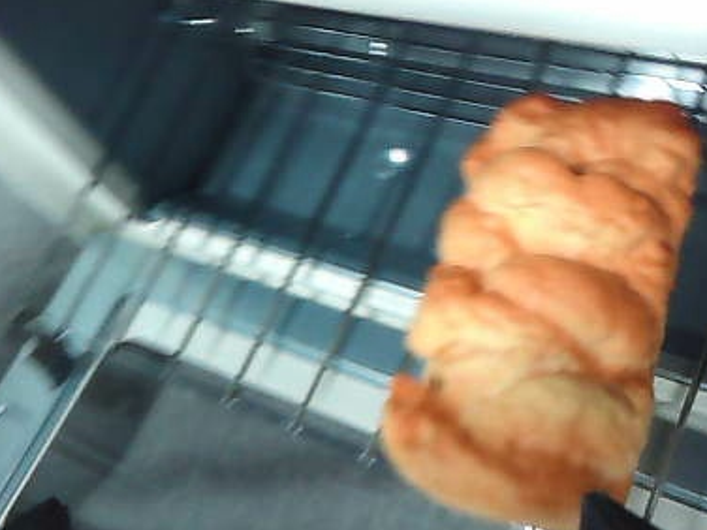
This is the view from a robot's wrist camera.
From where the picture was taken, the point at (339, 510) is about 293 mm away.
Comparing the point at (679, 519) with the point at (493, 156), the object at greater depth is the point at (679, 519).
The depth gap between the point at (531, 446) and the farther point at (384, 483) is 122 mm.
Relative to the camera, the point at (51, 151) sits at a depth of 293 mm.
The straight-line distance between the point at (553, 241) and the point at (679, 519) is 121 mm.
